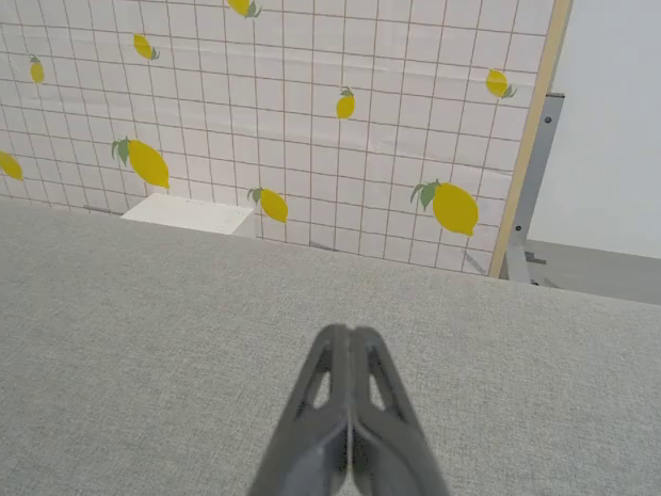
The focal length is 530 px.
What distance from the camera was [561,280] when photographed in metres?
1.090

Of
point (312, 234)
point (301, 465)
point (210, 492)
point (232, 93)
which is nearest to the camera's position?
point (301, 465)

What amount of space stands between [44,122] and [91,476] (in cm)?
98.5

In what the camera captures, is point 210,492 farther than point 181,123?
No

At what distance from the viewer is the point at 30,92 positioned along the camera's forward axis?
3.365ft

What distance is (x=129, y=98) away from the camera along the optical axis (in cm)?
97.6

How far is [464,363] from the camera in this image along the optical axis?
12.91 inches

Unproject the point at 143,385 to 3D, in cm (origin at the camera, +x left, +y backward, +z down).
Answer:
(10.6, -29.5, 7.8)

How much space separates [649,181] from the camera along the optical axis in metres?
0.987

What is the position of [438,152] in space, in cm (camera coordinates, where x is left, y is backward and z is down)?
(-17.9, -87.8, -15.6)

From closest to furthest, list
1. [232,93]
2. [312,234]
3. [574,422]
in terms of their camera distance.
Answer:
[574,422] < [232,93] < [312,234]

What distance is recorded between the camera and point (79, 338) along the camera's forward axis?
0.329 metres

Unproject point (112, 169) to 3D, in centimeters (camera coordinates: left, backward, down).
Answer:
(43.1, -106.3, -15.6)

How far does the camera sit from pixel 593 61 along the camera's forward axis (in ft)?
3.015

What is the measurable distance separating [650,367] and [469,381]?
127 mm

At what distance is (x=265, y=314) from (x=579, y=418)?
204 mm

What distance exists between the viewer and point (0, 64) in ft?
3.323

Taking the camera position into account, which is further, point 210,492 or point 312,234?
point 312,234

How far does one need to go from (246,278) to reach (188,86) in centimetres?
63.6

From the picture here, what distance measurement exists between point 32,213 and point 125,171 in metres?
0.573

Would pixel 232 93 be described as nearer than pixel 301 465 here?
No

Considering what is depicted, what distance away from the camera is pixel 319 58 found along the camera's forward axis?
2.816ft

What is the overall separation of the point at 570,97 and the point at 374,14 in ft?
1.303
